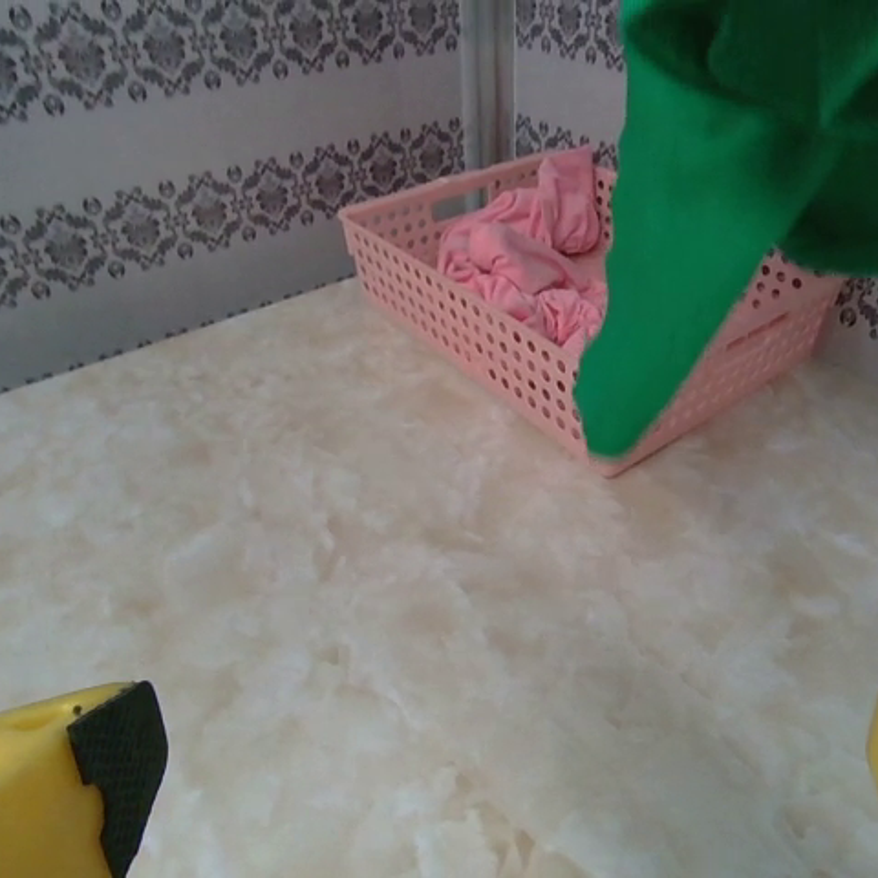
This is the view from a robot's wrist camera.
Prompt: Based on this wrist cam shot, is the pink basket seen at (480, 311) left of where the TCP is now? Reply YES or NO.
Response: YES

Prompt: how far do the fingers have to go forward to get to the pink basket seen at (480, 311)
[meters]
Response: Approx. 0.425 m

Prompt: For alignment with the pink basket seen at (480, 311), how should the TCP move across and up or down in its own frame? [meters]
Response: Left: 0.023 m, down: 0.061 m

